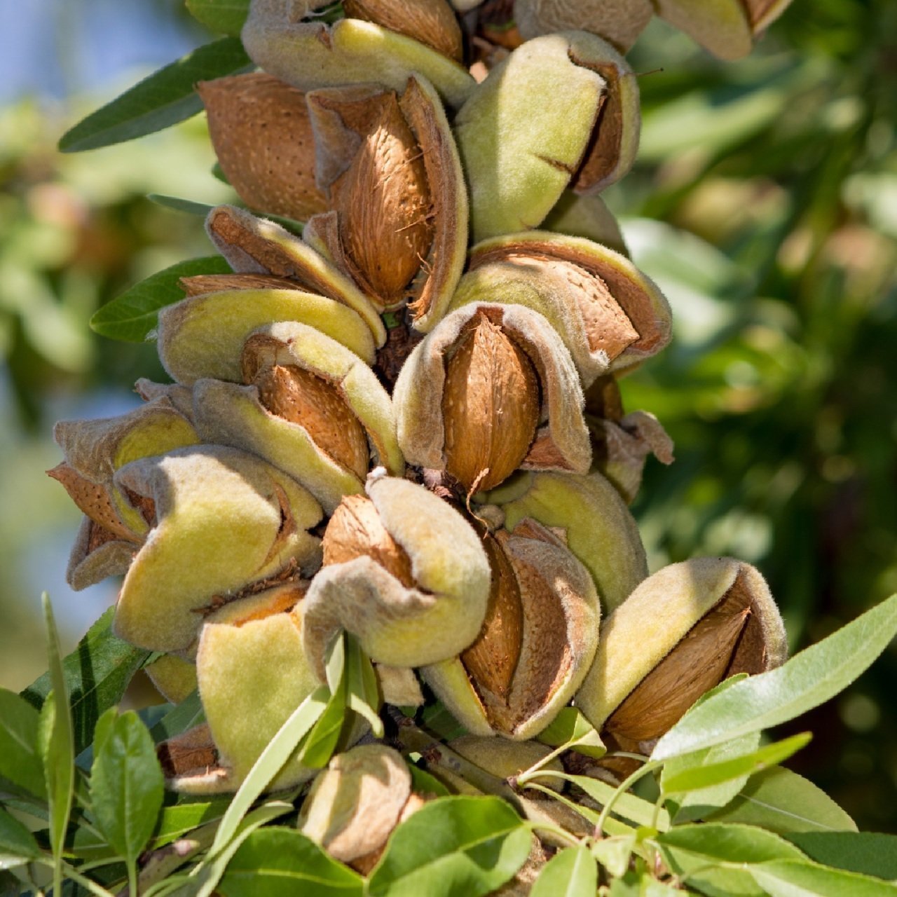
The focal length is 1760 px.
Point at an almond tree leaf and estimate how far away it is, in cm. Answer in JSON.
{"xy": [158, 98], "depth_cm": 38.2}
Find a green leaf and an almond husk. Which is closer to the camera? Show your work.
Green leaf: at (57, 745), depth ≈ 27.0 cm
Almond husk: at (386, 208), depth ≈ 31.5 cm
Compare the depths: 27.0 < 31.5
Answer: green leaf
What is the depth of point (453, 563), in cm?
27.6
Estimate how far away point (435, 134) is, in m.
0.316
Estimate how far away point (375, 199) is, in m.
0.316
